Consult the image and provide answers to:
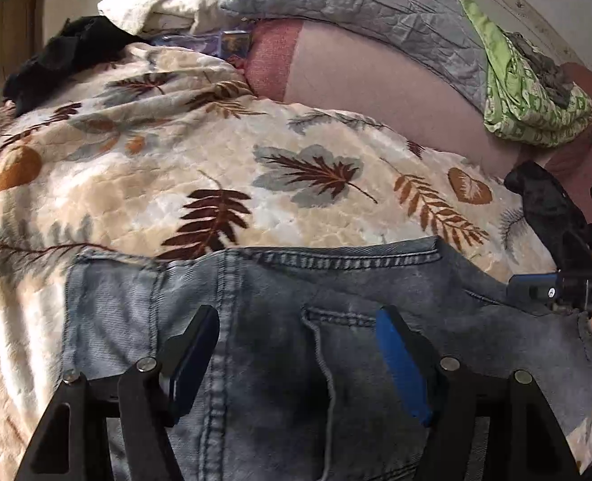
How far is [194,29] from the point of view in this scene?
40.1cm

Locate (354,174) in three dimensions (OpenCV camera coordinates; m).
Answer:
(0.076, -0.085, 0.344)

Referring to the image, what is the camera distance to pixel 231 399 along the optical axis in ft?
0.378

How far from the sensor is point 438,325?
191 millimetres

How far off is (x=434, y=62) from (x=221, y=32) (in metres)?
0.436

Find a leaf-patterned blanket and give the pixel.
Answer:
[189,163]

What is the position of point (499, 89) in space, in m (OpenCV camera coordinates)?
(0.435, -0.321, 0.401)

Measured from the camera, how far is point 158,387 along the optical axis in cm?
6.5

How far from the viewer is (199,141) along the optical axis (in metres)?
0.309

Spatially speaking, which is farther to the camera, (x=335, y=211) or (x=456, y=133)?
(x=456, y=133)

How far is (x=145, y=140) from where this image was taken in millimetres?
269

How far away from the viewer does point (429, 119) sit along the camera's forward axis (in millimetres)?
506

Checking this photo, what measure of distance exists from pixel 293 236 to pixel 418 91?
0.462 meters

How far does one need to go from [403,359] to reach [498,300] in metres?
0.253

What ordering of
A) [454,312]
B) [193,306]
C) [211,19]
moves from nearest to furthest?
[193,306]
[454,312]
[211,19]

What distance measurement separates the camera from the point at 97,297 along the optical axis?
0.127 meters

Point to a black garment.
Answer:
(59, 60)

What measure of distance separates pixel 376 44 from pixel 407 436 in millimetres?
610

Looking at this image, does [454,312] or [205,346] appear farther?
[454,312]
